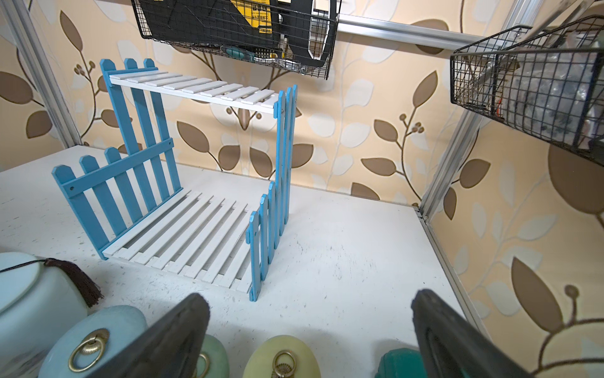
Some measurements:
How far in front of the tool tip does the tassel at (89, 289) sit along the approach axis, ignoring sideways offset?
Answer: Something like 14.6 cm.
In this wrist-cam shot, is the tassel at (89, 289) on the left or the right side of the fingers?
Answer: It's left for the tassel at (89, 289).
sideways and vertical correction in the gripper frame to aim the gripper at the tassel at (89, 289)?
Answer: You'd move 31.8 cm left and 17.6 cm down.
